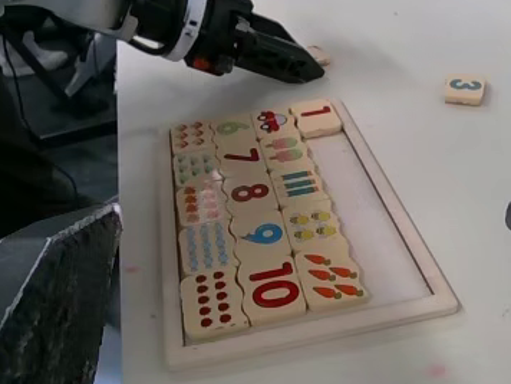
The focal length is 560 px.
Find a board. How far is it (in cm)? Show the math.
Position in the image: (326, 187)
Edge pixels: (161, 250), (398, 199)
Apparent size = √((398 - 161)² + (250 - 199)²) = 242 px
Physical size ≈ 13.2 cm
Distance from the camera = focal length × physical size / apparent size = 560 × 13.2 / 242 = 30.5 cm
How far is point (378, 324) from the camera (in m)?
0.24
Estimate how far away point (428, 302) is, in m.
0.25
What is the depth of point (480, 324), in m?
0.24
